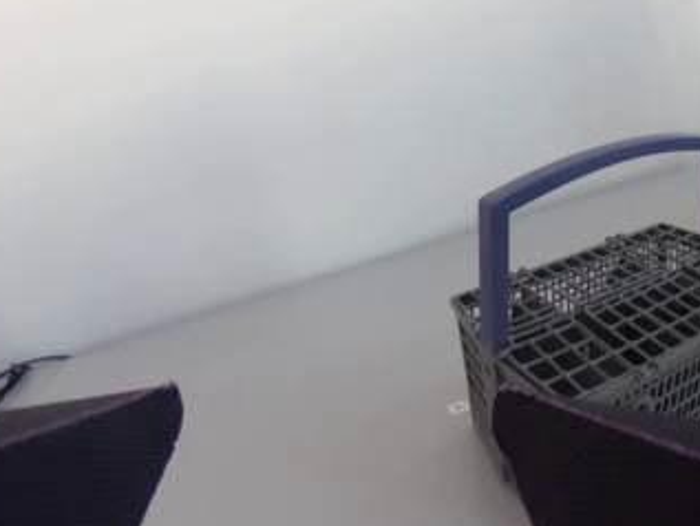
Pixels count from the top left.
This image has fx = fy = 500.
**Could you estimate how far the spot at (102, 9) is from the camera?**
Approx. 0.582 metres

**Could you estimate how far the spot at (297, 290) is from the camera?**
Approx. 0.741 metres

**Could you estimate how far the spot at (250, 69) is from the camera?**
Approx. 0.660 metres

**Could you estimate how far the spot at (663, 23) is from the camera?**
Approx. 0.768 metres

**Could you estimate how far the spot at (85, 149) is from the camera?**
Approx. 0.639 metres

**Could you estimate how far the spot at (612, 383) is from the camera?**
Approx. 0.219 metres

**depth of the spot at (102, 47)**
Approx. 0.600 metres

